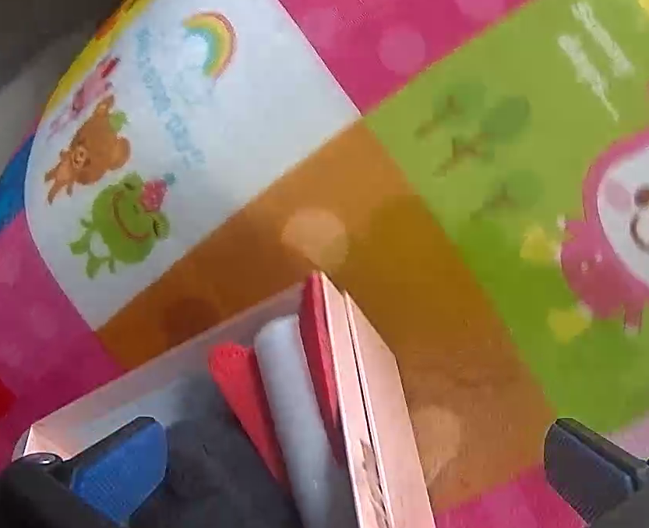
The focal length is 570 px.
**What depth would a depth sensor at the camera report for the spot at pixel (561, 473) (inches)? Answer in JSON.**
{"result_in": 4.6}

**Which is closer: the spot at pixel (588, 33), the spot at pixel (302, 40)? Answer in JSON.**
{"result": "spot at pixel (588, 33)"}

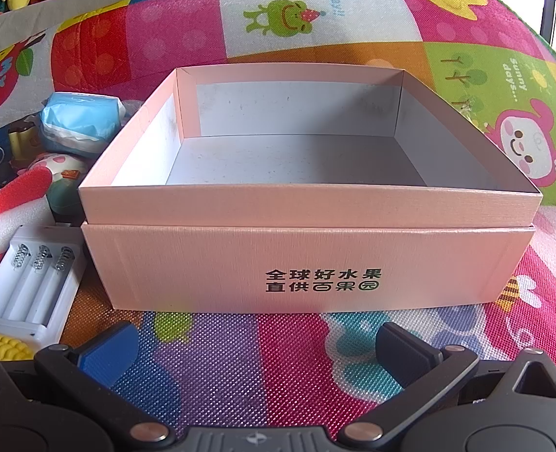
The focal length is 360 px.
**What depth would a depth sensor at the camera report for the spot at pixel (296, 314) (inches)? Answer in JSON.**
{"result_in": 6.5}

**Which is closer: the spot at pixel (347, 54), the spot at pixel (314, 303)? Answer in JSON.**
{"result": "spot at pixel (314, 303)"}

